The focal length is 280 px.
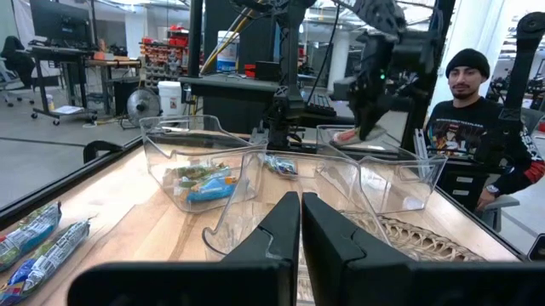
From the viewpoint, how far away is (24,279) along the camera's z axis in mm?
271

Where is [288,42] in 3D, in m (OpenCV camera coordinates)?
(0.032, -0.271, 0.658)

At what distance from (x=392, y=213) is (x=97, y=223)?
51.8 centimetres

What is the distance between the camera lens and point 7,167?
1.99m

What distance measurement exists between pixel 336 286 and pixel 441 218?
23.15 inches

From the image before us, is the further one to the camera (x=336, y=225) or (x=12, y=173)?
(x=12, y=173)

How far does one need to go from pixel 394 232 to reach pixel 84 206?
20.39 inches

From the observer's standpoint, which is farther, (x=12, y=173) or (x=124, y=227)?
(x=12, y=173)

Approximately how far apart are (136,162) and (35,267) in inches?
14.18

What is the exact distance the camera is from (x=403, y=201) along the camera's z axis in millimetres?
562

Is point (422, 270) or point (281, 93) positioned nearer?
point (422, 270)

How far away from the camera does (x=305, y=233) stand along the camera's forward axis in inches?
3.64

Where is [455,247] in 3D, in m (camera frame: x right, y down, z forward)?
(0.294, 0.151, 0.445)

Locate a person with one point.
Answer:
(468,110)

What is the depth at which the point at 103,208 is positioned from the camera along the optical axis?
1.460 feet

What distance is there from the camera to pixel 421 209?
22.56 inches

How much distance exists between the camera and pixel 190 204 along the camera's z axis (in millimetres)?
457

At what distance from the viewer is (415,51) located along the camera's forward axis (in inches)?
18.96
